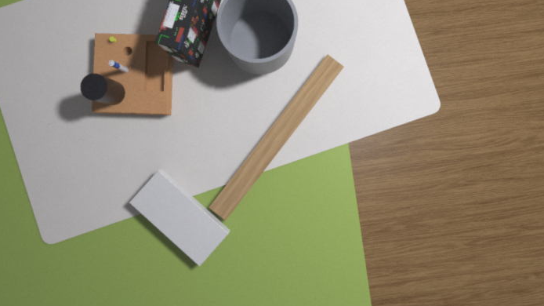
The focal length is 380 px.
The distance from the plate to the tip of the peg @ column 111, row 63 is 45 millimetres.
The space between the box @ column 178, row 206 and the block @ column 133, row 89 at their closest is 78 millimetres.
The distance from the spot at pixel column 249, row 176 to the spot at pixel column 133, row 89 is 204 millimetres.
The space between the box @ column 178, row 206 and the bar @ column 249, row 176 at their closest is 6 millimetres.
